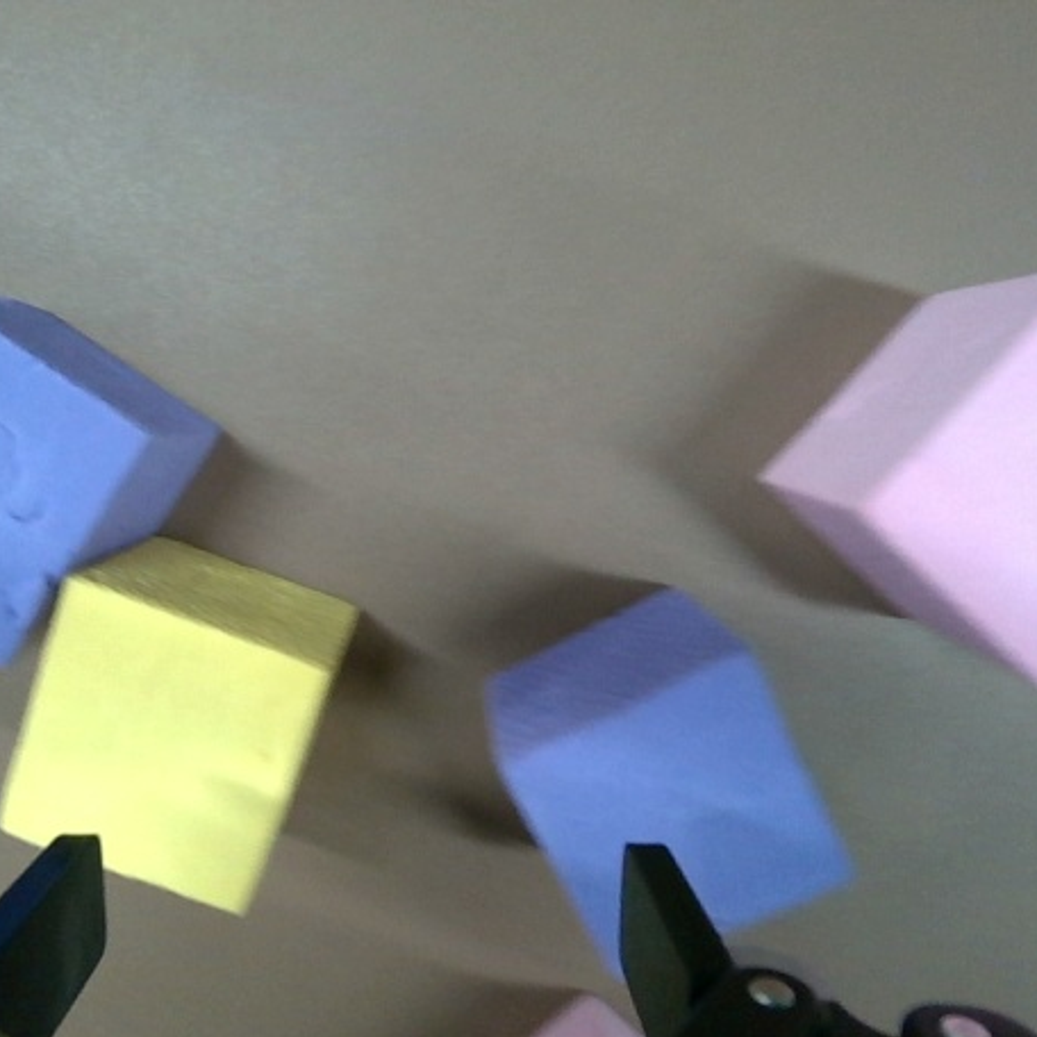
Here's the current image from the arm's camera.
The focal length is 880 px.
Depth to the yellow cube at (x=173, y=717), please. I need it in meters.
Maybe 0.191 m.
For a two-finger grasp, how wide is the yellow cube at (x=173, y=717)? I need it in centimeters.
I'd estimate 6.0 cm.
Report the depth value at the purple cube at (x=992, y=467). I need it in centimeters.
Estimated at 17.5 cm.
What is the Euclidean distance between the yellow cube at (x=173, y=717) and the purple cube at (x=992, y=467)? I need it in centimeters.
roughly 17.7 cm
